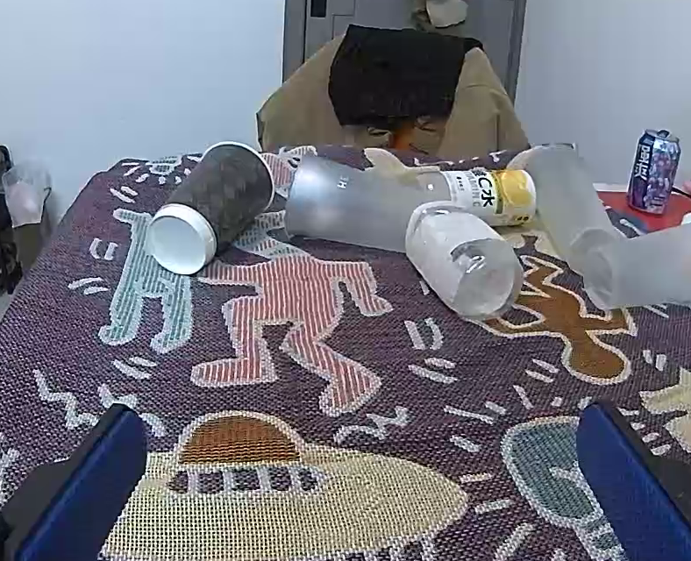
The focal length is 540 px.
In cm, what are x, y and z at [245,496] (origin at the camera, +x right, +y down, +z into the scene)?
(-5.3, 11.3, 26.3)

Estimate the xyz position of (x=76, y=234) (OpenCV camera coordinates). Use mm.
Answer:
(-265, -43, 483)

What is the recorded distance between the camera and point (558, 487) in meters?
0.28

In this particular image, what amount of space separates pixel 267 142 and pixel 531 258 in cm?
83.3

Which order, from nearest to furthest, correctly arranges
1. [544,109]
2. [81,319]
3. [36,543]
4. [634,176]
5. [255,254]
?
[36,543] < [81,319] < [255,254] < [634,176] < [544,109]

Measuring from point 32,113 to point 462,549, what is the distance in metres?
1.97

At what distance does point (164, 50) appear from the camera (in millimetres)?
1653

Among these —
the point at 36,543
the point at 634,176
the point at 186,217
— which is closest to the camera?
the point at 36,543

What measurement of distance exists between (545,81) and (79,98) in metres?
1.66

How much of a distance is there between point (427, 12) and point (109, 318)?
1.62 meters

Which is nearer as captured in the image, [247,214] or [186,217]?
[186,217]

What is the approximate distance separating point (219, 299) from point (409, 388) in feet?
0.58

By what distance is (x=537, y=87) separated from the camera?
1.80 meters

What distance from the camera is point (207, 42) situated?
5.479ft

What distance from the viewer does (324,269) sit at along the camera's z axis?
1.591ft

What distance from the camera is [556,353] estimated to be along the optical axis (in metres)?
0.39

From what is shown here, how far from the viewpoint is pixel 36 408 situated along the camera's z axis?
11.48 inches

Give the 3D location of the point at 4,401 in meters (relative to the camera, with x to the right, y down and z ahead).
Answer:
(-0.213, 0.077, 0.282)

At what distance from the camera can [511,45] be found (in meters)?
1.86

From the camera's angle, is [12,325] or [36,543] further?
[12,325]

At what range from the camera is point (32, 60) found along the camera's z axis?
1547 millimetres

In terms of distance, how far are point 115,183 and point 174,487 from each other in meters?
0.42

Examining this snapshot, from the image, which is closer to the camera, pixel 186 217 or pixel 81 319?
pixel 81 319
